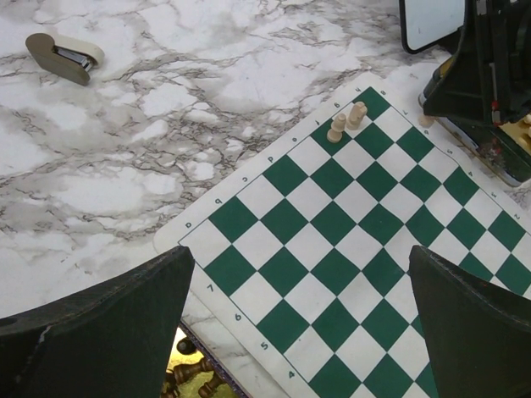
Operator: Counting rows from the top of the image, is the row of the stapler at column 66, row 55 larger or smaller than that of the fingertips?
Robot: smaller
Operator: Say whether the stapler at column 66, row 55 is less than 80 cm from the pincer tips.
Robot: yes
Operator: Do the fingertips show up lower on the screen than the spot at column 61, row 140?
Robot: yes
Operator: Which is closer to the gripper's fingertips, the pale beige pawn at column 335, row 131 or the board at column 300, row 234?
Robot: the board
